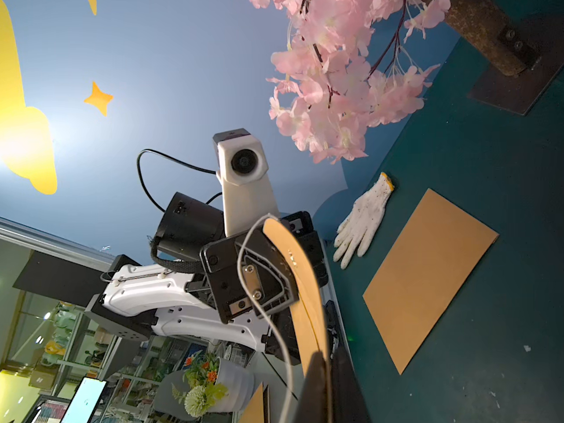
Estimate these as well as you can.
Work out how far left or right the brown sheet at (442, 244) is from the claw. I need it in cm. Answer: right by 18.3
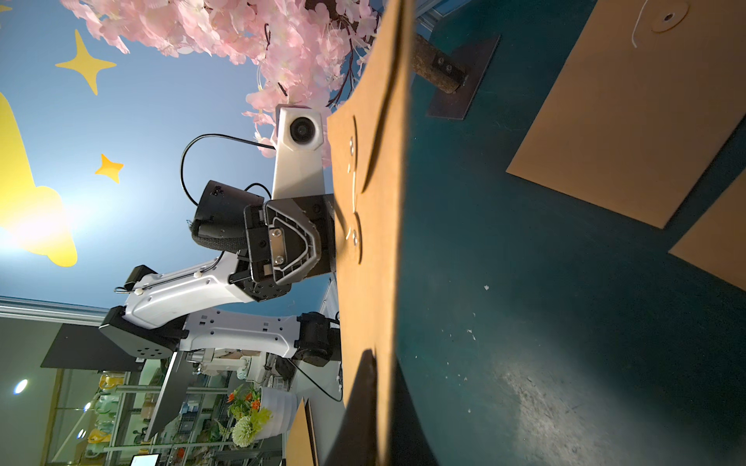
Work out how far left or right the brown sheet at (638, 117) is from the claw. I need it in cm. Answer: right by 25.0
